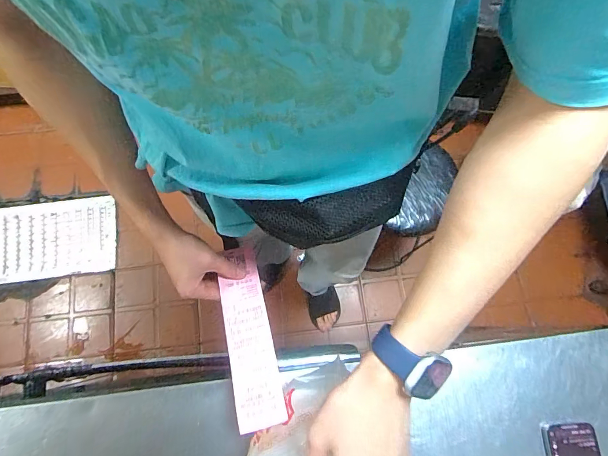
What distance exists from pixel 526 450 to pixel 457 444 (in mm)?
95

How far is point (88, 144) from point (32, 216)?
1263 millimetres

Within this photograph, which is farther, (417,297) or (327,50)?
(417,297)

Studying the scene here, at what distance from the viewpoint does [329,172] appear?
1.094 feet

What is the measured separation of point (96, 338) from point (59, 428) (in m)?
0.831

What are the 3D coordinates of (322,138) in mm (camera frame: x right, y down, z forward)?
(15, -73, 293)

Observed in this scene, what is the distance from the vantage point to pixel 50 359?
46.70 inches

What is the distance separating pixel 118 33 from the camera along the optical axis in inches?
7.71

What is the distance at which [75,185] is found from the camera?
4.554 feet

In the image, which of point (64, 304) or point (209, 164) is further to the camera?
point (64, 304)

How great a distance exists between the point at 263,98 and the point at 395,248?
1.171 meters

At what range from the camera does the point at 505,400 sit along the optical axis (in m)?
0.505

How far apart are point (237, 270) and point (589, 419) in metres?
0.538

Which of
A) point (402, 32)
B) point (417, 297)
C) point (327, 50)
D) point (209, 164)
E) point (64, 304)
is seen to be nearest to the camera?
point (402, 32)

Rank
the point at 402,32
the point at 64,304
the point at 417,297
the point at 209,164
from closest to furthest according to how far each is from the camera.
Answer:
the point at 402,32
the point at 417,297
the point at 209,164
the point at 64,304

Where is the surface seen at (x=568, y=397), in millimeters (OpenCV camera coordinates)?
(376, 240, 509)

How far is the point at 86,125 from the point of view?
37.1 centimetres

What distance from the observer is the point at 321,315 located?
128.0 centimetres

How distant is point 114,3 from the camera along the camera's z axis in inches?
7.02

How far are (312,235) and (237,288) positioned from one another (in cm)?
14.7

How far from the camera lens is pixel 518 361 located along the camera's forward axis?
1.715ft

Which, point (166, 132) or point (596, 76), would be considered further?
point (166, 132)

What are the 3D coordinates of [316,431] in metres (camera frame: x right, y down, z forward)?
(0.010, 0.167, 0.295)
